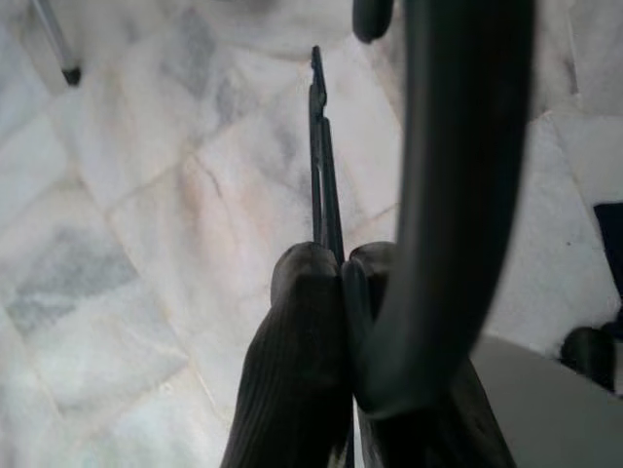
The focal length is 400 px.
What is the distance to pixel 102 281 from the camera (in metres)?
0.677

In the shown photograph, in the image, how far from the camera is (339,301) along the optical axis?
8.0 centimetres

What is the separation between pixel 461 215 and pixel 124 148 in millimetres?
736

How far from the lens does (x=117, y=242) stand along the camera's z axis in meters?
0.681

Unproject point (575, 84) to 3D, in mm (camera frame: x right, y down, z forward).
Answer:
(395, -229, 597)

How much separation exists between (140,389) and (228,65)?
0.569 m

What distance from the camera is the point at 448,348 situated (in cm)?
7.0

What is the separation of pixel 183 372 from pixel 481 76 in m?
0.649

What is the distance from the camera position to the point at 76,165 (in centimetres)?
71.0

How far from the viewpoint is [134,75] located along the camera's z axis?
0.712 m

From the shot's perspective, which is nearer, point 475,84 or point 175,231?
point 475,84

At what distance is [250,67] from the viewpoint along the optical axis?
67.7cm

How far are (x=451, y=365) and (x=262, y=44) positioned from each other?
2.341ft

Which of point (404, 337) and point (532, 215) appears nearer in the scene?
point (404, 337)

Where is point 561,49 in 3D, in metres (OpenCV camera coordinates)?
(0.378, -0.287, 0.607)

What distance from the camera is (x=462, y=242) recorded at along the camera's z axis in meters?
0.080

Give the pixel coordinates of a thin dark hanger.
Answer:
[319,146]

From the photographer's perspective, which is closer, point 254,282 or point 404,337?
point 404,337
